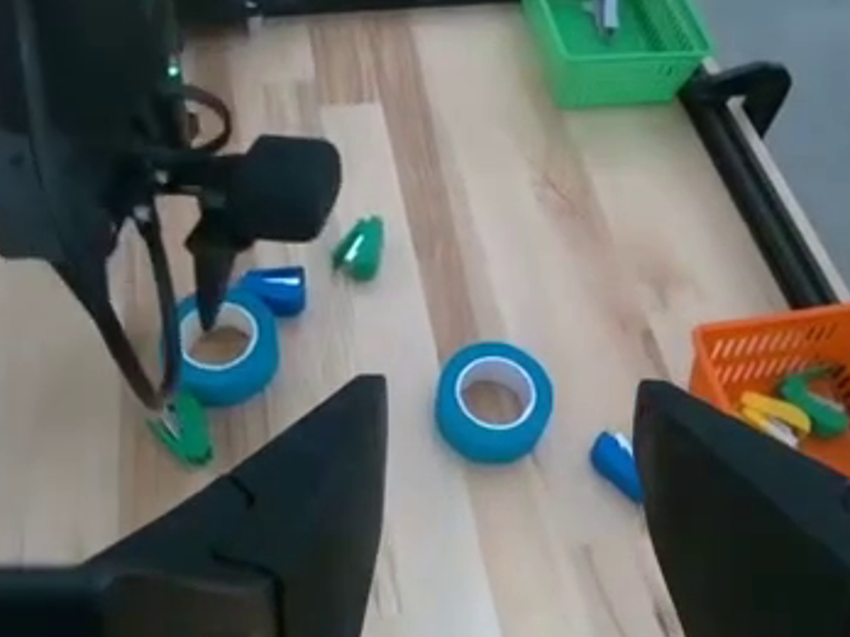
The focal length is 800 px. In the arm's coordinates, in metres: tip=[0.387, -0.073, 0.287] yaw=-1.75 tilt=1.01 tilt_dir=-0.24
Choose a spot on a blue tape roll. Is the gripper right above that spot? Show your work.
Blue tape roll: pixel (494, 442)
Going straight down, the gripper lands: below the image
Gap right in the image ≈ 0.041 m
Gap up in the image ≈ 0.126 m
Image right, in the arm's axes = (cos(yaw), sin(yaw)) = (cos(-1.75), sin(-1.75)) = (-0.178, -0.984)
Image up, in the arm's axes = (-sin(yaw), cos(yaw)) = (0.984, -0.178)
Move = gap right × image right + gap up × image up = 0.041 × (-0.178, -0.984) + 0.126 × (0.984, -0.178) = (0.117, -0.063) m
Goal = tip + move = (0.387, -0.073) + (0.117, -0.063) = (0.504, -0.136) m
Distance to move = √(0.117² + (-0.063)²) = 0.133 m
Lined up (within 0.02 m)? 0.133 ≥ 0.02, so no
